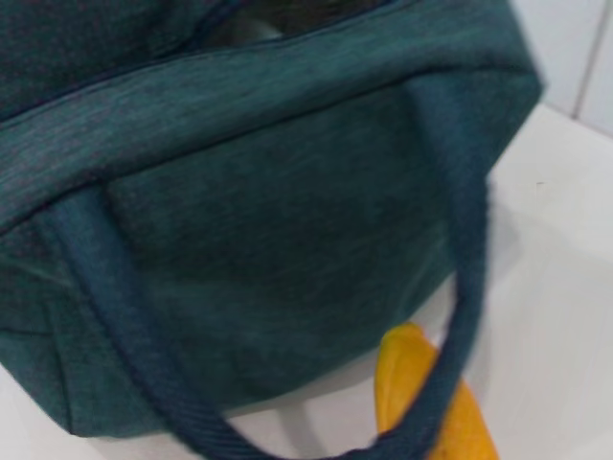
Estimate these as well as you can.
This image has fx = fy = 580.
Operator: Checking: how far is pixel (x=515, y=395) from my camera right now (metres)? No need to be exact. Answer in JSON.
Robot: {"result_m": 0.31}
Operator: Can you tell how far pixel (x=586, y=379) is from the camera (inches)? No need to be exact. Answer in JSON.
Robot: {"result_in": 12}
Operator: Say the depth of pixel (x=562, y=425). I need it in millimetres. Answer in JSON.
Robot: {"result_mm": 295}
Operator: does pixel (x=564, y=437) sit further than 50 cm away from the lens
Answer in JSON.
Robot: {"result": false}
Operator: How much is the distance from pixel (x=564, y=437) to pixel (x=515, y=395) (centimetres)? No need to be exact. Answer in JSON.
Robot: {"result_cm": 3}
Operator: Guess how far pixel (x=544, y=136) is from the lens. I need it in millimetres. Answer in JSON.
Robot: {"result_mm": 432}
